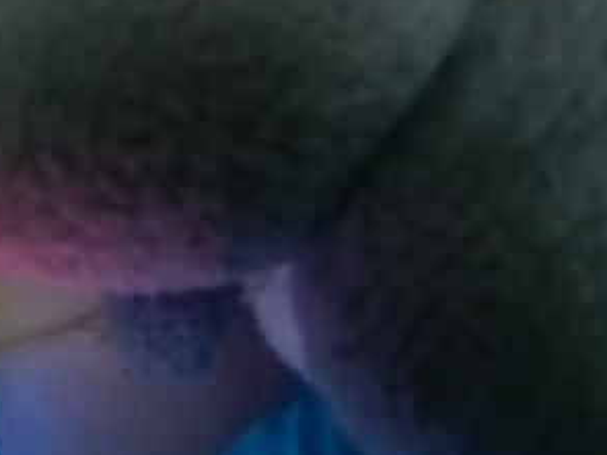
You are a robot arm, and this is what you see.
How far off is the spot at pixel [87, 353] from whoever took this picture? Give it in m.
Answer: ~0.066 m
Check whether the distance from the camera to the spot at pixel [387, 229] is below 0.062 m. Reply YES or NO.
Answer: YES
